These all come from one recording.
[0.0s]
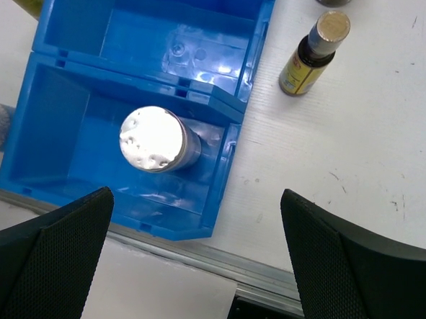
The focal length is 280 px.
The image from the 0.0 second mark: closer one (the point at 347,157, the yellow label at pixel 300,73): yellow label at pixel 300,73
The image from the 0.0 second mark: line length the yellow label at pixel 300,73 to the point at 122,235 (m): 0.313
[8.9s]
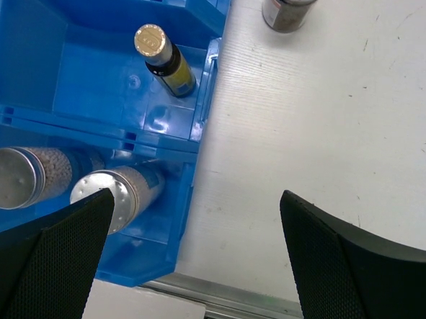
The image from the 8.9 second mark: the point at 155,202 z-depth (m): 0.401
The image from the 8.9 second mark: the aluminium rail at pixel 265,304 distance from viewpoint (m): 0.404
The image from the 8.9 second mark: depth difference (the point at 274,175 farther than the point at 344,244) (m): 0.313
